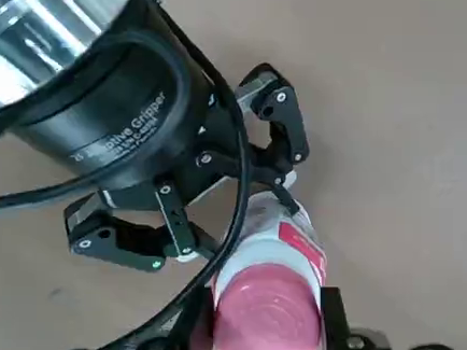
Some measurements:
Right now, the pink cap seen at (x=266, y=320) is 0.9 cm from the gripper tips.
